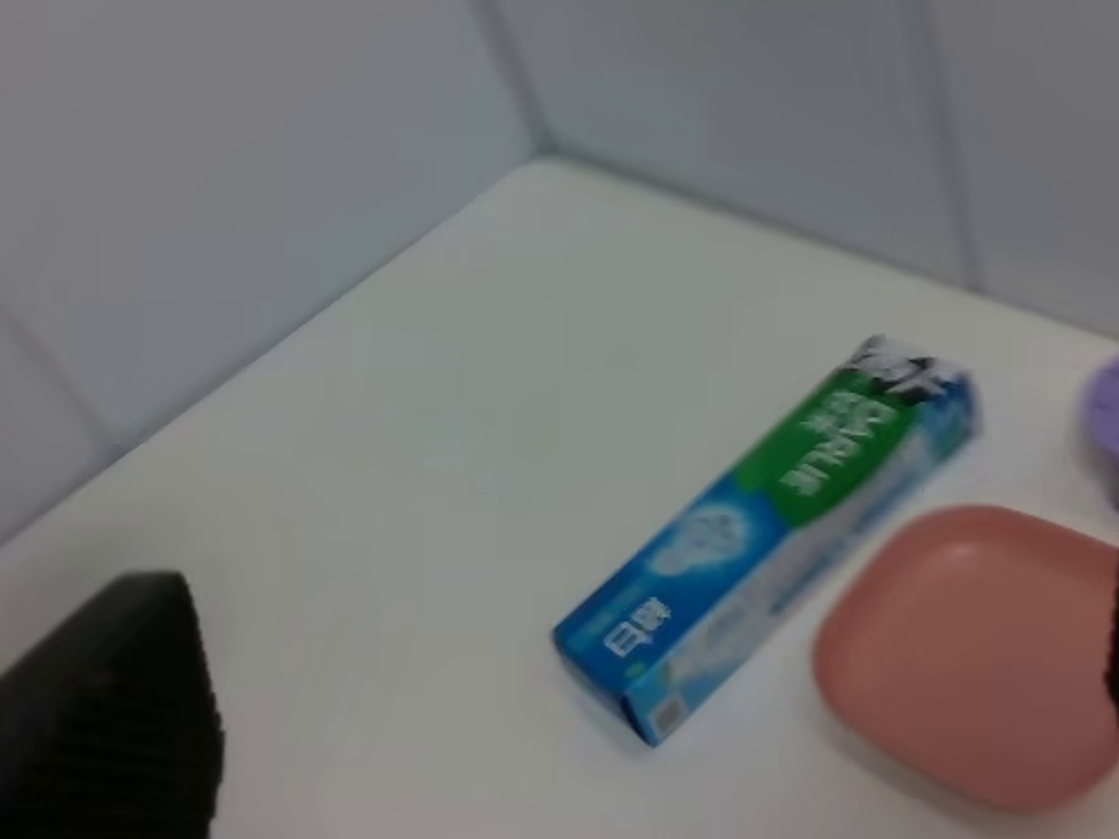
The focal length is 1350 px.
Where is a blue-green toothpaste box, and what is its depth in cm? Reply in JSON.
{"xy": [678, 620], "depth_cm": 59.1}
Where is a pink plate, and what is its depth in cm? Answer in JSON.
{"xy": [962, 649], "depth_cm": 58.2}
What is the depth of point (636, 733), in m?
0.597
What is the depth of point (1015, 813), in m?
0.523
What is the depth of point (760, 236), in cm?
86.7
